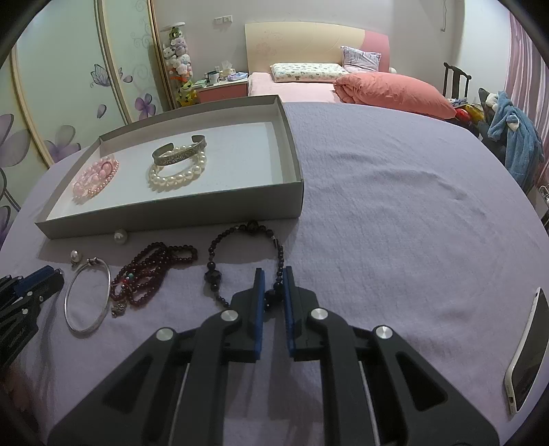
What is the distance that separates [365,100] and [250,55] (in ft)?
4.262

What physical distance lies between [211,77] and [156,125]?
5.697 ft

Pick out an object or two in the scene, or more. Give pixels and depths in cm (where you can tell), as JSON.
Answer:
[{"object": "white phone", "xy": [525, 353]}, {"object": "flowered wardrobe", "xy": [69, 86]}, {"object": "black bead bracelet", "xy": [213, 271]}, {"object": "pink quilt", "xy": [395, 91], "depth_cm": 79.7}]

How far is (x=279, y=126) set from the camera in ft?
0.776

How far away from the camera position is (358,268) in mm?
127

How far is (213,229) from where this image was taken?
0.152 meters

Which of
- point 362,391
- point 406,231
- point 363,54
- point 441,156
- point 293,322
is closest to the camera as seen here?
point 362,391

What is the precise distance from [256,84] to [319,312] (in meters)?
1.715

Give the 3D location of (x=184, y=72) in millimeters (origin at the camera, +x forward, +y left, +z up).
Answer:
(1418, 817, 1378)

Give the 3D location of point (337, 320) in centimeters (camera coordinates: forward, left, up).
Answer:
(6.9, -2.3, -3.6)

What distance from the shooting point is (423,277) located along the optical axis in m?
0.117

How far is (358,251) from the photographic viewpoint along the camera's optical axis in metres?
0.135

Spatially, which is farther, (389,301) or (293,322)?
(389,301)

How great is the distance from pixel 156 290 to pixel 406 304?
16.4 centimetres

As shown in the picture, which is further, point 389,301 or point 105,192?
point 105,192

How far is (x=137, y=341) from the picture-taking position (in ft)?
0.323

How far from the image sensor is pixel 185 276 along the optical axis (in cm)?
12.9

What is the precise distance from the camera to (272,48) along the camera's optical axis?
4.676 feet
